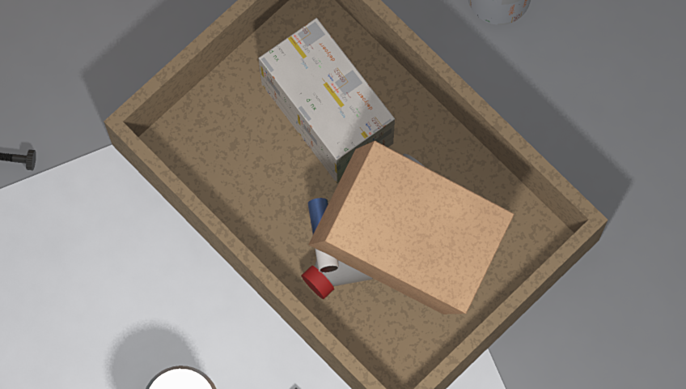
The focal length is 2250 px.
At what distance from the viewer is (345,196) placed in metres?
1.920

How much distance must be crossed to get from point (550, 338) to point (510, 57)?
0.272 meters

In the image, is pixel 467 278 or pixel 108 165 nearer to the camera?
pixel 467 278

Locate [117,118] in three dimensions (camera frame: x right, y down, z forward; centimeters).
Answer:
(-20.3, -6.8, 202.4)

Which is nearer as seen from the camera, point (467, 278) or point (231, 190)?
point (467, 278)

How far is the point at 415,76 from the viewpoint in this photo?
82.81 inches

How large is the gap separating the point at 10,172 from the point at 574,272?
1.742 ft

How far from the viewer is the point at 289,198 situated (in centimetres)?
207.8

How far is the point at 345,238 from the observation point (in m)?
1.904

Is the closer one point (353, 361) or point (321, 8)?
point (353, 361)

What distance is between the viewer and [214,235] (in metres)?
2.000

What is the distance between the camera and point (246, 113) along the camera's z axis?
2100mm

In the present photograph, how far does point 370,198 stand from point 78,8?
0.398 metres

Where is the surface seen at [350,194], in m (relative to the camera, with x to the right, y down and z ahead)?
(0.007, 0.000, 1.907)

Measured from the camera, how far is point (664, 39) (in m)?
2.123

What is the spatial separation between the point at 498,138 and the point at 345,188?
0.568ft

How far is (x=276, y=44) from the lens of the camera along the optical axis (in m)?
2.118
